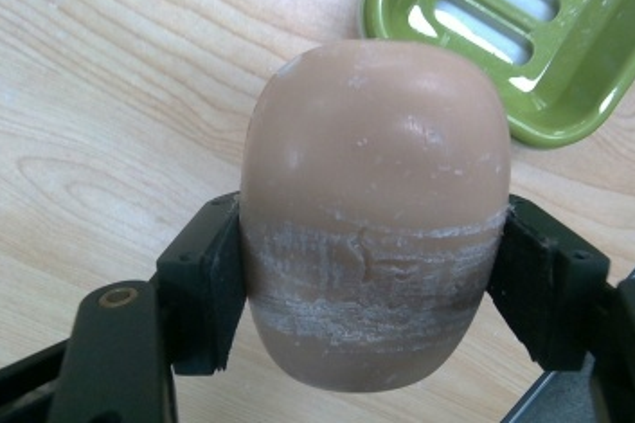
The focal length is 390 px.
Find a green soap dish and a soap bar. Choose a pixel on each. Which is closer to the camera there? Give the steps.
Green soap dish: pixel (562, 45), depth ≈ 14.9 cm
Soap bar: pixel (373, 184), depth ≈ 7.0 cm
Compare the depths: 7.0 < 14.9
Answer: soap bar
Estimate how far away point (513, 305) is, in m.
0.086
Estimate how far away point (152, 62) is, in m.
0.153
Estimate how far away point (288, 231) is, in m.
0.076
